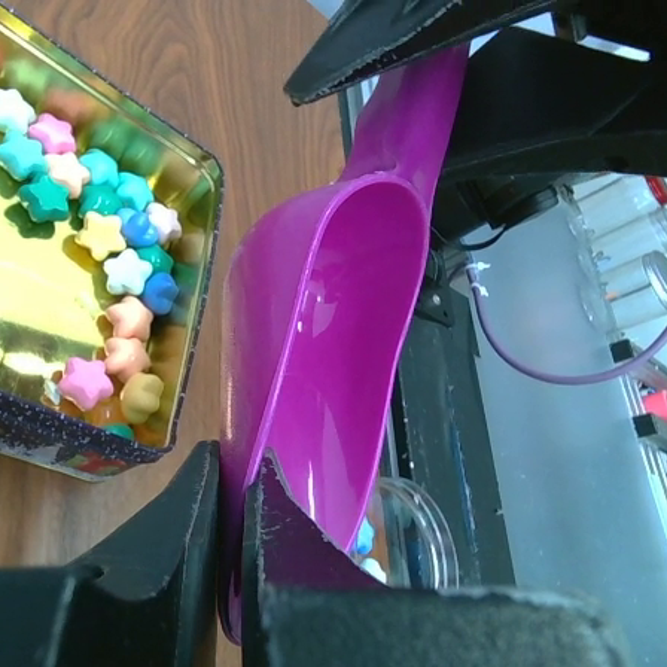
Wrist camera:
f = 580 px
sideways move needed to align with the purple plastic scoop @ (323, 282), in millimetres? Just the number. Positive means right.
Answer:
+25
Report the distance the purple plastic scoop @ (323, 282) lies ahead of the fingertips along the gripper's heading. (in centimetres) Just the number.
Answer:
5.3
